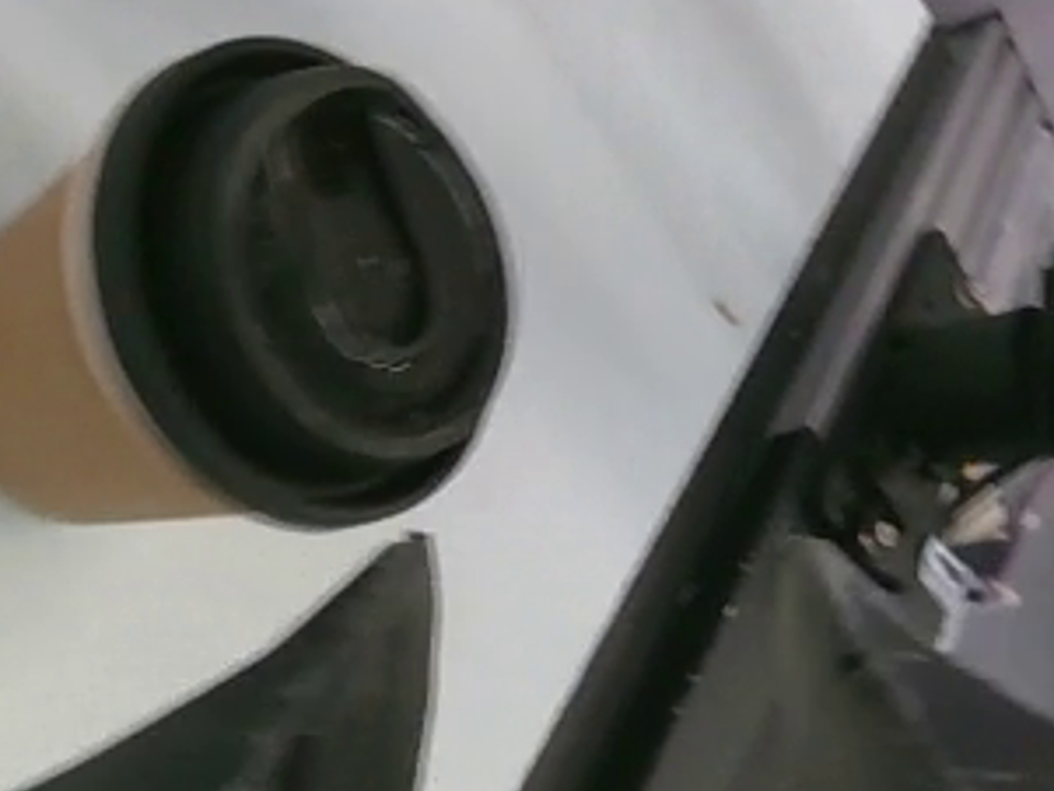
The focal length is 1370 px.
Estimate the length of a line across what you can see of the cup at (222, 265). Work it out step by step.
True size: about 8.2 cm
Edges: (215, 513), (229, 45)
Size in the image = sqrt((229 - 215)^2 + (513 - 45)^2) = 468 px
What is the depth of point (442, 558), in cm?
38.3
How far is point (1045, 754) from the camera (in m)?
0.089
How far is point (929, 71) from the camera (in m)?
0.731
